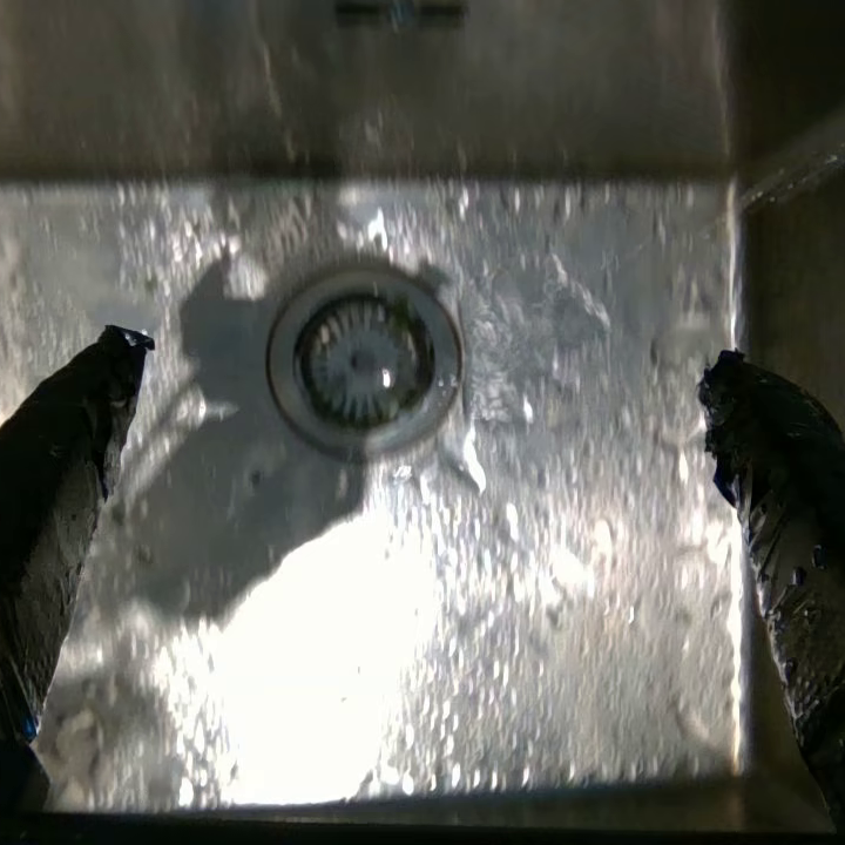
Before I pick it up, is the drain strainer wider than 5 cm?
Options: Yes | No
Yes
